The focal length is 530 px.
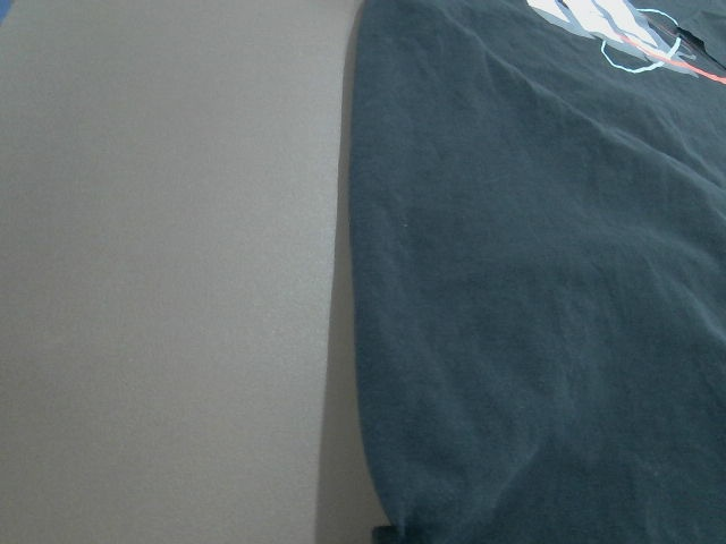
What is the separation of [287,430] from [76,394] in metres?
0.066

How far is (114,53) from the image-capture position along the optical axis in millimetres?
242

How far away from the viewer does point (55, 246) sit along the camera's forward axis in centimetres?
18.5

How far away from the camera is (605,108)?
34.8cm

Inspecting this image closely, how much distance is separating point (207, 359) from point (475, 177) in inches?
6.51

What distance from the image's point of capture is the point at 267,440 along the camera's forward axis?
17.3 centimetres

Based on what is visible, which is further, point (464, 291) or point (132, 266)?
point (464, 291)

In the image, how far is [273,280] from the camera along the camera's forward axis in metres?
0.206

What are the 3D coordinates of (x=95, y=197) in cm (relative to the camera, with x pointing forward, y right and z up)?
(20.0, -10.2, 2.9)

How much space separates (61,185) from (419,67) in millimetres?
203

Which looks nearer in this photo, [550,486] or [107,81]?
[550,486]

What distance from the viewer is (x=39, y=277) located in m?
0.177

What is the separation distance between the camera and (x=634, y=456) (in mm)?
211

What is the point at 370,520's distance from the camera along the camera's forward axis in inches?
6.69

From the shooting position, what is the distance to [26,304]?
6.74 inches

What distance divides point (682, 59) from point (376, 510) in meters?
0.465

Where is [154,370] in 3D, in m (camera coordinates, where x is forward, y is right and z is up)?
(0.173, -0.069, -0.031)

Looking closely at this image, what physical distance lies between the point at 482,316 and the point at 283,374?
8.9 centimetres

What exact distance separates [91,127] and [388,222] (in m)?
0.130

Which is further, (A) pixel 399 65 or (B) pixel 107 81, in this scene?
(A) pixel 399 65

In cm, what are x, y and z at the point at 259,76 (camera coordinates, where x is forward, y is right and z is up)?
(26.6, -5.3, 10.0)

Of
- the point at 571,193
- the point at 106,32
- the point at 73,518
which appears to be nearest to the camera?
the point at 73,518

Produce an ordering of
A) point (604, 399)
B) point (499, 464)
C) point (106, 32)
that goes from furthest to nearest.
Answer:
1. point (106, 32)
2. point (604, 399)
3. point (499, 464)
